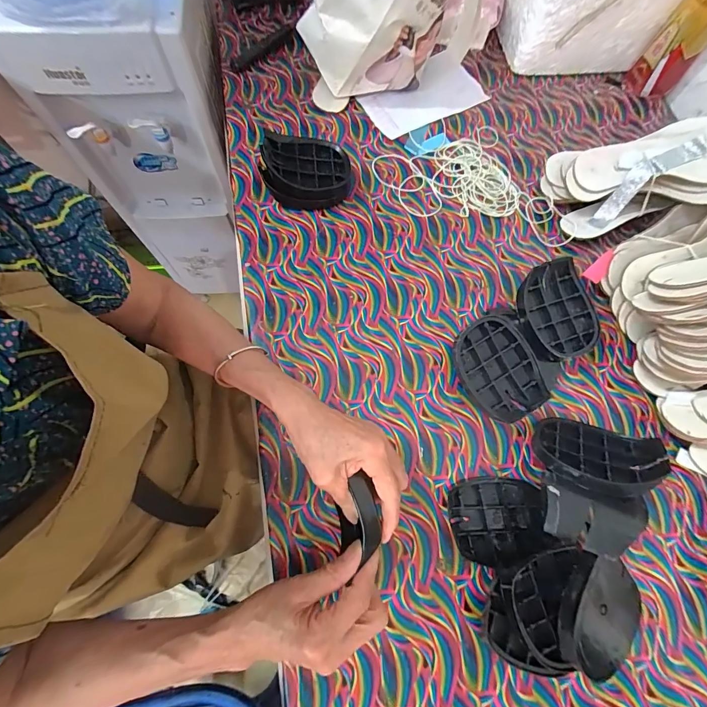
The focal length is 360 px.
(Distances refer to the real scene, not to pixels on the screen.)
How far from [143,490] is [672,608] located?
578 millimetres

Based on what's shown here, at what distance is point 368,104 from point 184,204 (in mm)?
499

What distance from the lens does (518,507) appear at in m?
0.396

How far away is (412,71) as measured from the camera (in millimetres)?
571

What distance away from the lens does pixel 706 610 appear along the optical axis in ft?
1.275

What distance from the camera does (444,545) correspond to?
1.271ft

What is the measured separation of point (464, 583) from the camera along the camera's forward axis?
37.7 cm

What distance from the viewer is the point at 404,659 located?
0.356 metres

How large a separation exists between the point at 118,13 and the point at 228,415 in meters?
0.569

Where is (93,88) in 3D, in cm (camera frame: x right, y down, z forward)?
(-41.0, -41.8, 54.9)

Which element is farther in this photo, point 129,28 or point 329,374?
point 129,28

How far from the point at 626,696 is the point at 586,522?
0.600 ft

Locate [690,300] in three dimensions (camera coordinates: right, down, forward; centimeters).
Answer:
(37.1, -5.9, 39.9)

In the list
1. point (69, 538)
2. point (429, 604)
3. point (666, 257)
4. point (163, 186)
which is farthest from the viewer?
point (163, 186)

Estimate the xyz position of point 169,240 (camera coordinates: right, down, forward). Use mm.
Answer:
(-483, -296, 919)

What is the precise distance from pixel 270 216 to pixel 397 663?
55.4 centimetres

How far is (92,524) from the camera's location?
0.887 feet

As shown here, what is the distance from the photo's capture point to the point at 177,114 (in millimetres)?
612

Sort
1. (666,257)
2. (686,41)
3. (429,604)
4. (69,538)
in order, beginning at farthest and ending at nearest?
(686,41) → (666,257) → (429,604) → (69,538)

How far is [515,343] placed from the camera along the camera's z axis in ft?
1.416

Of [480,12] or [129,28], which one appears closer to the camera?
[129,28]

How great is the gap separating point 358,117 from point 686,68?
1.841ft

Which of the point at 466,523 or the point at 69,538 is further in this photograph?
the point at 466,523
